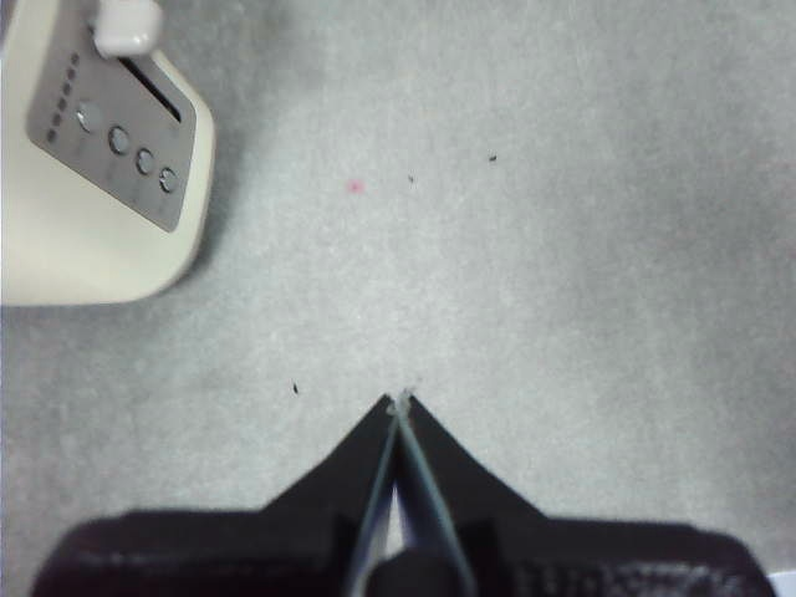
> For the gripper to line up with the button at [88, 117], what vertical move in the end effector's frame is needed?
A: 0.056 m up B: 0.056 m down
A
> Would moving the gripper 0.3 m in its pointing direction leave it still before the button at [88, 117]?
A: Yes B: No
B
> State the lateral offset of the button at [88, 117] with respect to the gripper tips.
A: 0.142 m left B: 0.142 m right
A
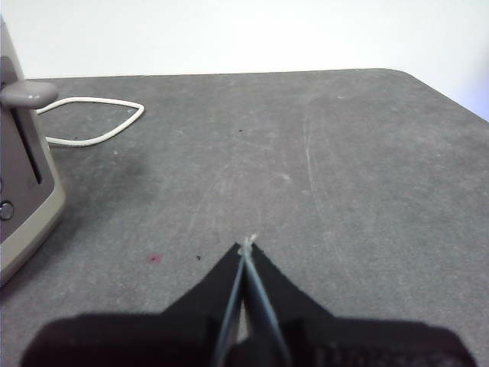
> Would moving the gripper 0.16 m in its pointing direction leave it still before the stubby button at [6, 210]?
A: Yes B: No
B
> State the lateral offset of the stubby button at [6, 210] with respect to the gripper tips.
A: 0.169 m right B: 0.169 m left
B
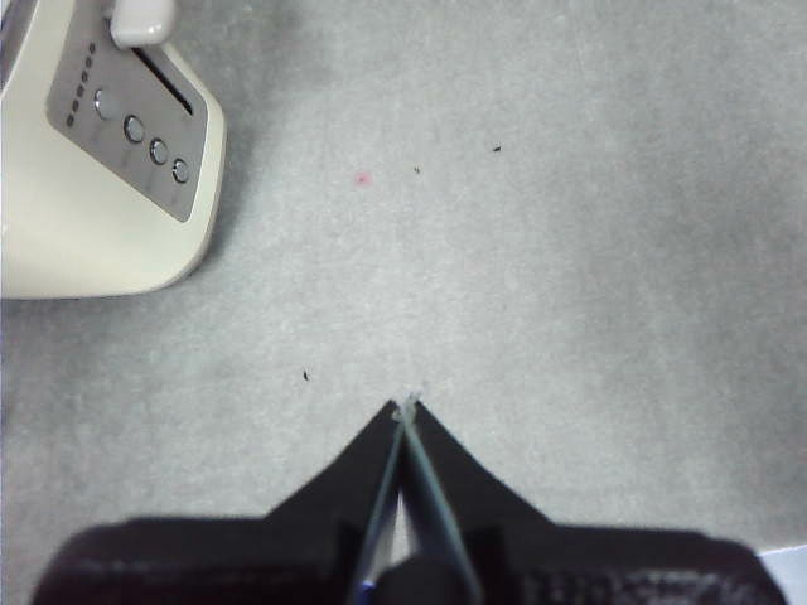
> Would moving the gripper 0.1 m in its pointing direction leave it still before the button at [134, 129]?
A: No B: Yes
B
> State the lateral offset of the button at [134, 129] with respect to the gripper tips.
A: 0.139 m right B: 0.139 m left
B
